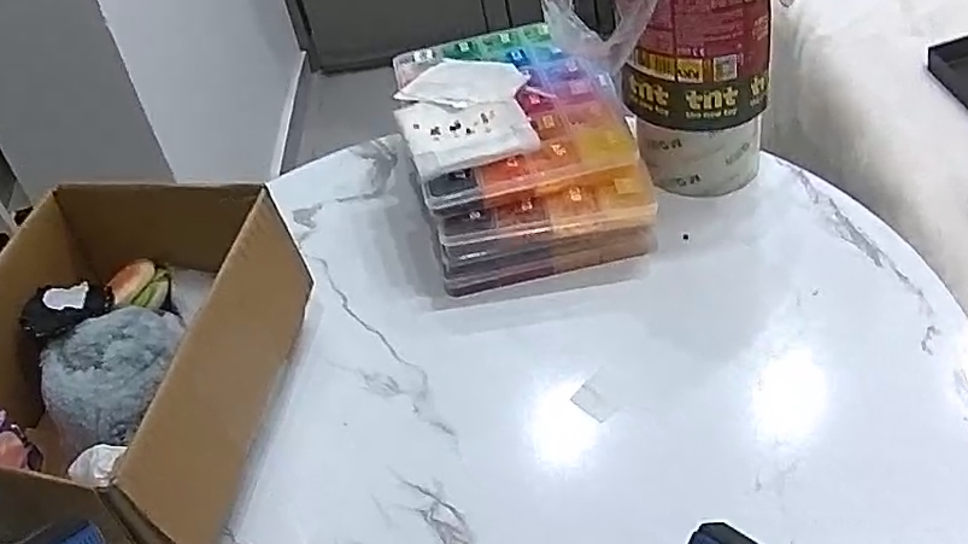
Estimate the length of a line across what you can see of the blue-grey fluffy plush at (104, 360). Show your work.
True size: about 8.0 cm
Edge pixels: (66, 438), (132, 306)
Apparent size = sqrt((132 - 66)^2 + (438 - 306)^2) = 148 px
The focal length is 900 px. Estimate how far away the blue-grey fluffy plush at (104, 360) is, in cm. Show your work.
Depth = focal length * true size / apparent size = 900 * 8.0 / 148 = 48.6 cm
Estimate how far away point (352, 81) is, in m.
2.13
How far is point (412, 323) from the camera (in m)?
0.53
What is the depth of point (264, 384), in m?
0.48
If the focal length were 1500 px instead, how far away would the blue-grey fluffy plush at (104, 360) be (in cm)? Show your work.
Depth = focal length * true size / apparent size = 1500 * 8.0 / 148 = 81.1 cm
